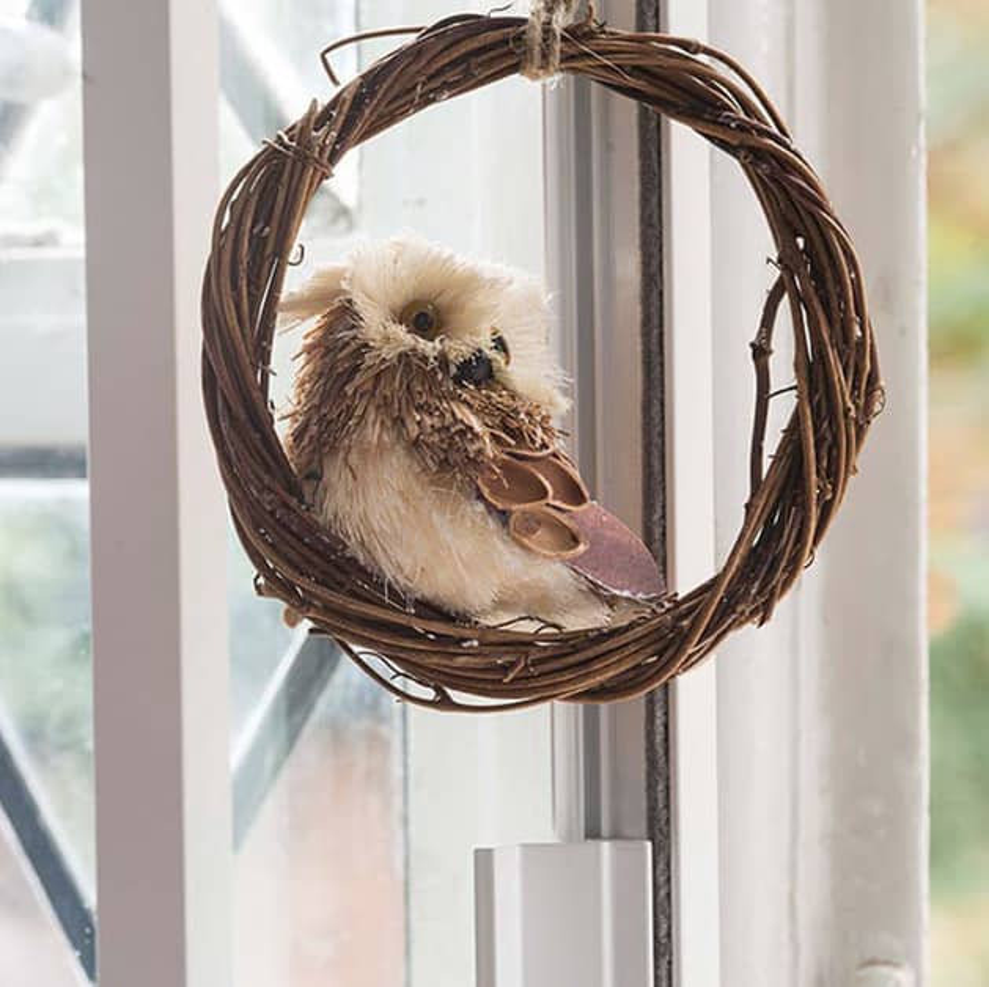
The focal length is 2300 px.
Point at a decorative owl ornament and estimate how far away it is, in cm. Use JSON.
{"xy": [453, 443], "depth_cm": 59.9}
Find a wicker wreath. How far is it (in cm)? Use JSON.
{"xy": [774, 495], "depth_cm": 61.1}
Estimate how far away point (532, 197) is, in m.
0.81
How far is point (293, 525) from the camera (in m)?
0.60
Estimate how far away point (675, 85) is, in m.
0.61
